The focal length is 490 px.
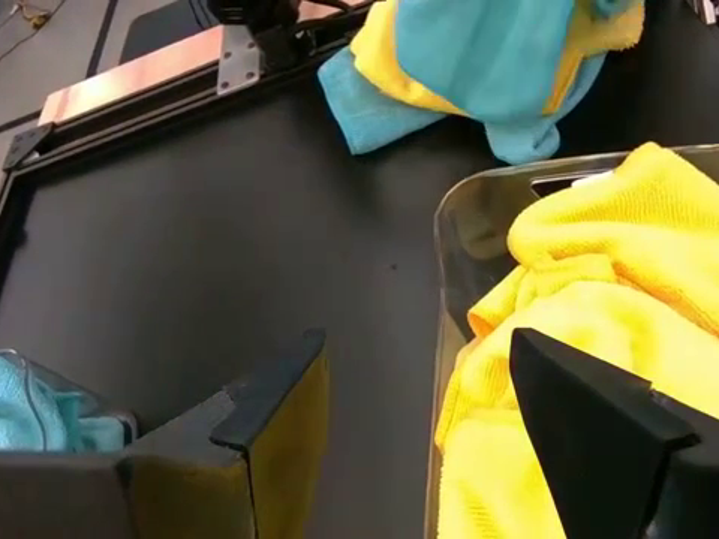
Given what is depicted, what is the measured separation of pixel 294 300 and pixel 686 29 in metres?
0.383

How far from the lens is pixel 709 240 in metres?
0.199

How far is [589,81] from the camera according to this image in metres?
0.366

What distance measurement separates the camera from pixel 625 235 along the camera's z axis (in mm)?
203

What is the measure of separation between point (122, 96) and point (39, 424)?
474 millimetres

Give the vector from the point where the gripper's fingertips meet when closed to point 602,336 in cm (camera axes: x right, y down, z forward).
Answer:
(6.9, 0.3, 5.3)

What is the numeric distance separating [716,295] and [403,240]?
0.738 feet

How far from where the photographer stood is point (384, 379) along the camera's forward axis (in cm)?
32.3

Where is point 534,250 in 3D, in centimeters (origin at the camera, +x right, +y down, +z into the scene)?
(8.5, -0.9, 23.1)

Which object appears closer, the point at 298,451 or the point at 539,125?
the point at 298,451

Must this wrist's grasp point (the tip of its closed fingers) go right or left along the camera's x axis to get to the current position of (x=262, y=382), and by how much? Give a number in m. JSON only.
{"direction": "left", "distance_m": 0.030}

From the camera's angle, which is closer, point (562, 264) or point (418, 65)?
point (562, 264)

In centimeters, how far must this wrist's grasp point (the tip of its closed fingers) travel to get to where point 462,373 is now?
11.7

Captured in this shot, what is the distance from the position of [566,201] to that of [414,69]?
0.189 meters

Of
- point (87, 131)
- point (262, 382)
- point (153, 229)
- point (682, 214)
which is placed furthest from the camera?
point (87, 131)

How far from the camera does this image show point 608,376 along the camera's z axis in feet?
0.252

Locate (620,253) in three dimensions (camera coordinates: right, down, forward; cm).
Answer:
(11.1, -0.7, 20.1)

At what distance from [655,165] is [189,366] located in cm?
34.2

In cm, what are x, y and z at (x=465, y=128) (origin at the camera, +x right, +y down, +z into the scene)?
(9.0, -12.0, 40.8)

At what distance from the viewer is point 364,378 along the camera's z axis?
328 millimetres

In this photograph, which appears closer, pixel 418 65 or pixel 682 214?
pixel 682 214

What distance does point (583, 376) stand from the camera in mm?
77

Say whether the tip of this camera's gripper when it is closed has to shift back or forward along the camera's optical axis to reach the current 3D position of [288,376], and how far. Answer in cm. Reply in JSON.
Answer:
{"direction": "back", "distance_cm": 2.9}

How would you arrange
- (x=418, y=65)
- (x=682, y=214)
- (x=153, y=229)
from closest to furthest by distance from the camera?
1. (x=682, y=214)
2. (x=418, y=65)
3. (x=153, y=229)

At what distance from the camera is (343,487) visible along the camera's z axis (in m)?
0.297

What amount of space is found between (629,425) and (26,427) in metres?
0.342

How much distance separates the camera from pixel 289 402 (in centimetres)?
7.4
